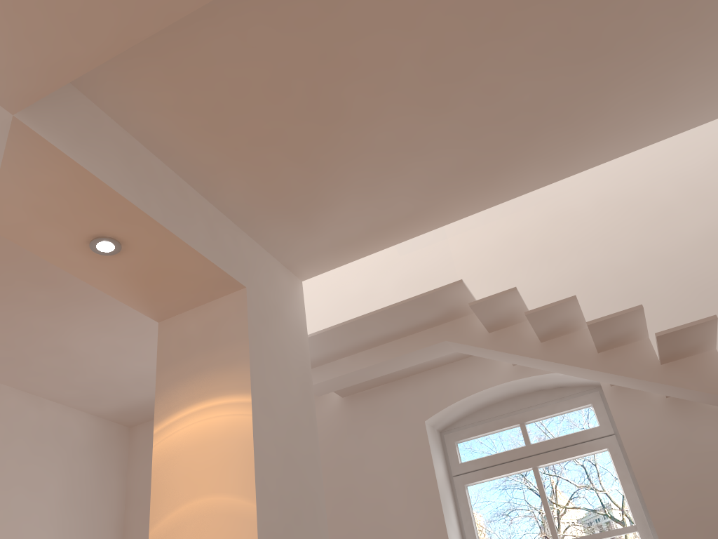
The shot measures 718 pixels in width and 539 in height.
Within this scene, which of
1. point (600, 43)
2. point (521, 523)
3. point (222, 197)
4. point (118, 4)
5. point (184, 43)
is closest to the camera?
point (118, 4)

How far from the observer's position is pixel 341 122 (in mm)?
3137

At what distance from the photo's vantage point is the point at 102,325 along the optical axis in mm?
4422

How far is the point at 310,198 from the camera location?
3.59 meters

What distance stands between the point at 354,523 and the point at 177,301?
2.26 m

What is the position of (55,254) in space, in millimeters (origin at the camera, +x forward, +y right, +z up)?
(3059, -1495, 74)

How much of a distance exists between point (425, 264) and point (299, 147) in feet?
7.91

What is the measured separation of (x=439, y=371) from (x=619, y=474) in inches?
56.7

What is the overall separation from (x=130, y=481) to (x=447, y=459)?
2968 millimetres

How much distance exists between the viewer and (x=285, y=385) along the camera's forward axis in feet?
11.7

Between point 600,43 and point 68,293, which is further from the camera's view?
point 68,293

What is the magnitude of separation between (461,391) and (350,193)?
77.3 inches

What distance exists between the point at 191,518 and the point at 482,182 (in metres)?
2.41

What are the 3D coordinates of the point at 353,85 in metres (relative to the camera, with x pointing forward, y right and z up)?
(2.95, -0.03, 0.87)

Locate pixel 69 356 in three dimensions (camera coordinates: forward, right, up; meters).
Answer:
(4.73, -2.21, -0.66)

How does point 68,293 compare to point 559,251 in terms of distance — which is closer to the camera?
point 68,293

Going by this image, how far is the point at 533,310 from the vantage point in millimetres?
3578

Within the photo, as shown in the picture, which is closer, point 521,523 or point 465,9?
point 465,9

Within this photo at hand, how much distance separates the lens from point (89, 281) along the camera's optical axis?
3288 mm

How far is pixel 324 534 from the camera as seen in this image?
11.0 feet

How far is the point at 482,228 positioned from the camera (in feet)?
17.4

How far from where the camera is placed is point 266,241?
3867mm

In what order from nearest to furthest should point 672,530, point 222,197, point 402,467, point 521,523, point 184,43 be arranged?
point 184,43 → point 222,197 → point 672,530 → point 402,467 → point 521,523
